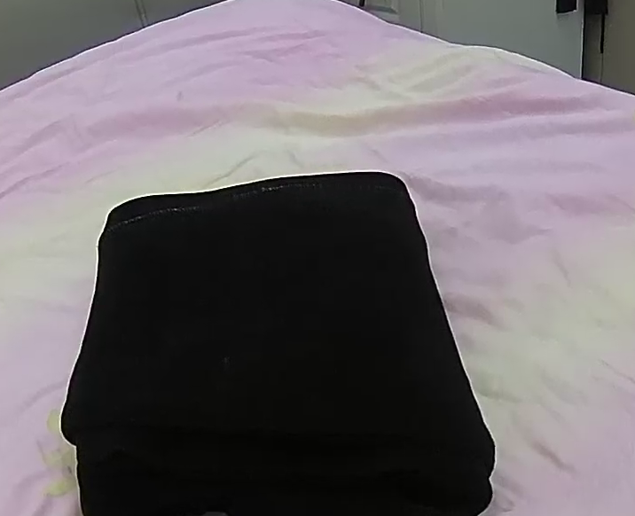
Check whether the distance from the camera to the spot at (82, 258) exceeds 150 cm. No
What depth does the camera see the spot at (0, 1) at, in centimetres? Somewhere near 108.3 cm.
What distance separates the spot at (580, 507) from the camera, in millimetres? 281 mm from the camera.
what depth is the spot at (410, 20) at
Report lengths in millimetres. 1370 mm from the camera.
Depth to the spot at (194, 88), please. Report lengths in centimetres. 87.1 cm.
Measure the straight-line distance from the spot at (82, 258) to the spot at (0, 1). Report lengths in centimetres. I'd say 78.3 cm.
